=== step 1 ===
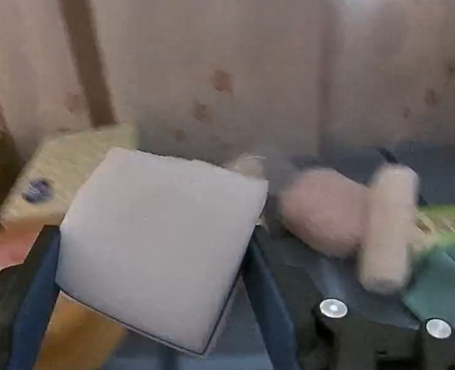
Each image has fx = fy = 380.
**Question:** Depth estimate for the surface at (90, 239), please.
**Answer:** Somewhere near 11 centimetres.

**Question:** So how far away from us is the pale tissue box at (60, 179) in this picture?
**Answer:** Roughly 26 centimetres.

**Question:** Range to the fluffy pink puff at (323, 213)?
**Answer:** I'd say 26 centimetres.

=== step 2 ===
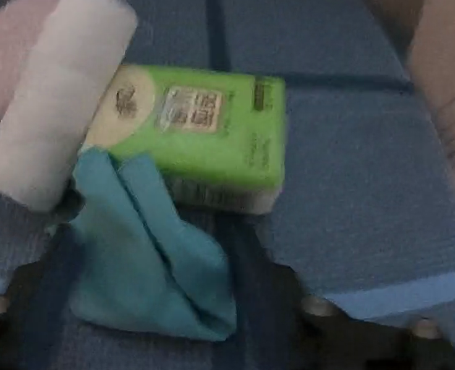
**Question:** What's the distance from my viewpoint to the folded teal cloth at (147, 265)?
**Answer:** The depth is 11 centimetres.

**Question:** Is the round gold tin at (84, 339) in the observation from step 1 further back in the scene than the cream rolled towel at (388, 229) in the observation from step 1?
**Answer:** no

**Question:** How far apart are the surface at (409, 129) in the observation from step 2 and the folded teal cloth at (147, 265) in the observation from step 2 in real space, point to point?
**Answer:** It's about 14 centimetres.

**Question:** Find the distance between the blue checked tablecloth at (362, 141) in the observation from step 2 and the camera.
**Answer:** The blue checked tablecloth at (362, 141) in the observation from step 2 sits about 16 centimetres away.

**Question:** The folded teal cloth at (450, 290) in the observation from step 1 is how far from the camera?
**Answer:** Estimated at 21 centimetres.

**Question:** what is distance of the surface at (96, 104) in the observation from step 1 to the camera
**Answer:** The depth is 33 centimetres.

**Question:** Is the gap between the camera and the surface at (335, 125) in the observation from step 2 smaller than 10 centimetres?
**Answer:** no

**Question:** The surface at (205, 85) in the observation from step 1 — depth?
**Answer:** Somewhere near 33 centimetres.

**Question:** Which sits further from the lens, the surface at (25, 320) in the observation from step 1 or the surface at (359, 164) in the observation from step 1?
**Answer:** The surface at (359, 164) in the observation from step 1 sits farther back.

